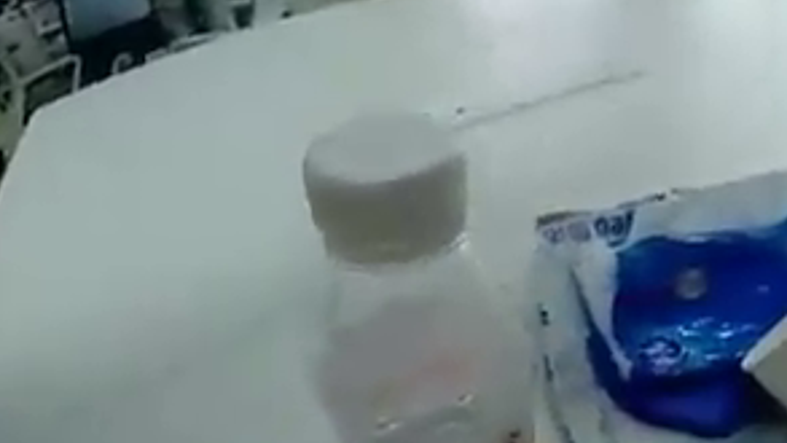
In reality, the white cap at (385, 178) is 29 mm wide.
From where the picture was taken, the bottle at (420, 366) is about 117 mm away.
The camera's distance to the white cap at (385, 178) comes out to 95 mm.
